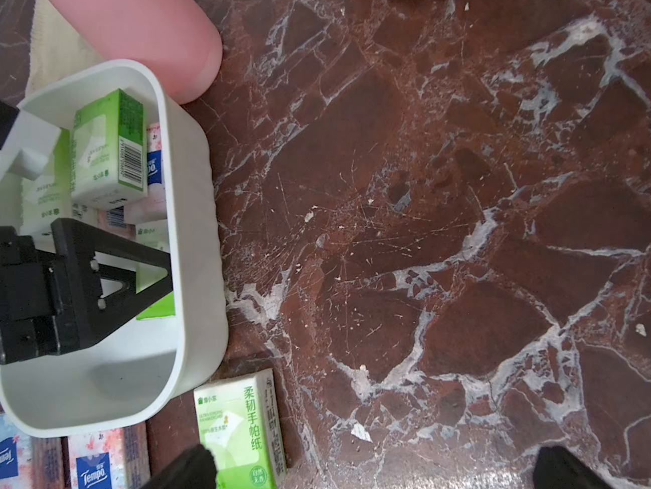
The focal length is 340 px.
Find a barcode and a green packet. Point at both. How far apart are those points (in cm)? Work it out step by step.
Barcode: at (129, 151), depth: about 25.6 cm
Green packet: at (239, 431), depth: about 23.9 cm
Offset across the image: about 21.0 cm
Depth offset = 25.6 - 23.9 = 1.7 cm
Total distance = sqrt(offset across the image^2 + depth offset^2) = sqrt(21.0^2 + 1.7^2) = 21.1 cm
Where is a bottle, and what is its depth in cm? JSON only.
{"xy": [129, 8], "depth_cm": 23.9}
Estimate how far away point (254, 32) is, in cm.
30.7
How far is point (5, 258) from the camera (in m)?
0.18
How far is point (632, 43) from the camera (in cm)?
23.6
